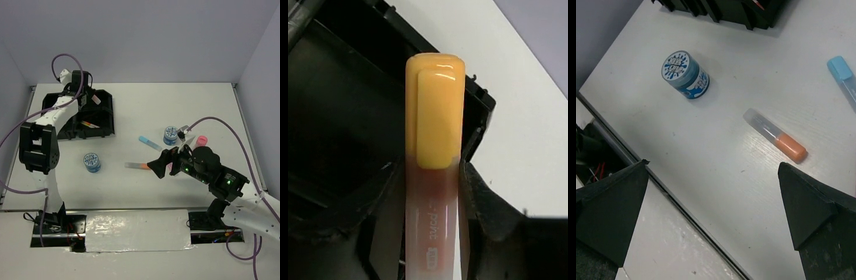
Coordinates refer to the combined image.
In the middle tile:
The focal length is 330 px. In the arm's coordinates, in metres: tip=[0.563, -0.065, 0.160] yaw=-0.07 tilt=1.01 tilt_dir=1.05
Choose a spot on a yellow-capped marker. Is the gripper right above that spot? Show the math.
Yellow-capped marker: at (430, 203)
Spot straight below the gripper: (431, 167)
Gap right in the picture ≈ -0.003 m
Gap up in the picture ≈ -0.015 m
Picture right, in the arm's axes = (cos(yaw), sin(yaw)) = (cos(-0.07), sin(-0.07)) = (0.998, -0.070)
Picture up, in the arm's axes = (-sin(yaw), cos(yaw)) = (0.070, 0.998)
Move = gap right × picture right + gap up × picture up = -0.003 × (0.998, -0.070) + (-0.015) × (0.070, 0.998) = (-0.004, -0.015) m
Target = tip + move = (0.563, -0.065) + (-0.004, -0.015) = (0.559, -0.080) m
Length of the move = √((-0.004)² + (-0.015)²) = 0.016 m
Lined up (within 0.02 m)? 0.016 < 0.02, so yes
